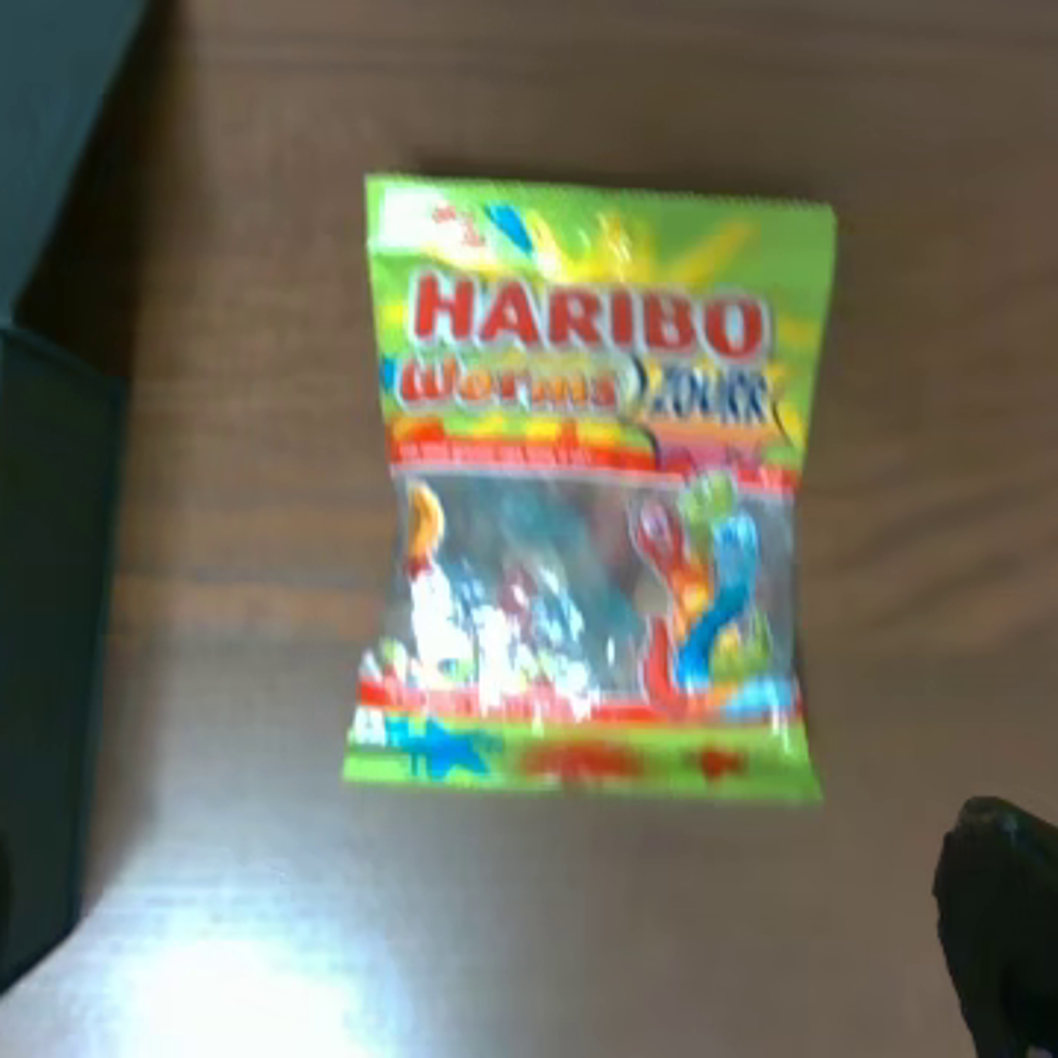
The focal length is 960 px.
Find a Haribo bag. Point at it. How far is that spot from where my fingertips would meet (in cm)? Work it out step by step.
Where the fingertips would meet: pixel (468, 875), depth: about 9.5 cm
Haribo bag: pixel (601, 318), depth: about 28.8 cm
Forward = object depth - fingertip depth = 28.8 - 9.5 = 19.3 cm
Right of the fingertips: about 4.0 cm
Down from the fingertips: about -9.7 cm
Total distance = sqrt(forward^2 + right^2 + down^2) = sqrt(19.3^2 + 4.0^2 + (-9.7)^2) = 22.0 cm
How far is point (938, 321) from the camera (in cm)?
31.3
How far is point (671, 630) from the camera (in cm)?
28.2
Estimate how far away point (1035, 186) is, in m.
0.315
